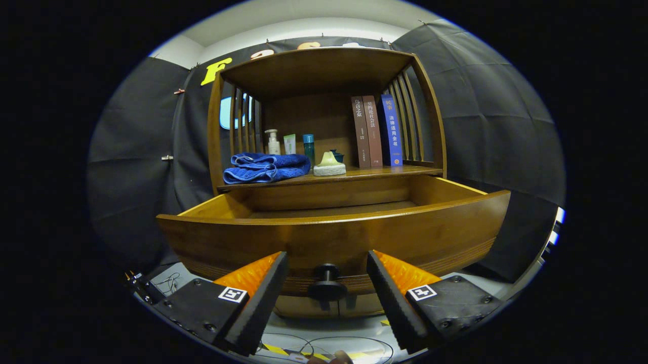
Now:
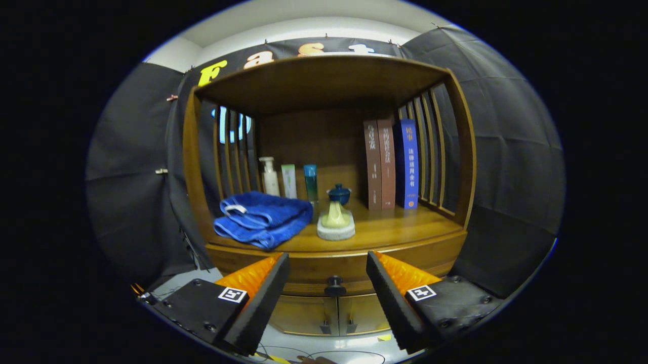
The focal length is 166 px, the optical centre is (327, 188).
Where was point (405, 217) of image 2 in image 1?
[392, 169]
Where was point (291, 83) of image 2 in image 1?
[294, 69]
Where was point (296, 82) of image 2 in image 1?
[298, 68]
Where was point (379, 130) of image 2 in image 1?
[364, 103]
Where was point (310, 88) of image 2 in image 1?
[308, 73]
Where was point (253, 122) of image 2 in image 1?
[260, 105]
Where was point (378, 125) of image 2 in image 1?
[363, 99]
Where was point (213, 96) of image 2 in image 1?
[232, 78]
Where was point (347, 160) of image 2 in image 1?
[340, 133]
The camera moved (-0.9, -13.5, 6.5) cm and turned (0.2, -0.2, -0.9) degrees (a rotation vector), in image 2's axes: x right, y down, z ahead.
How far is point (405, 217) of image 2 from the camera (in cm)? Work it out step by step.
In image 1: (392, 169)
Lens distortion: too large to triangulate
Depth ≈ 34.8 cm
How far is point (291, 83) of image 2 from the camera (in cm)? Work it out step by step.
In image 1: (294, 69)
Lens distortion: too large to triangulate
Depth ≈ 29.1 cm
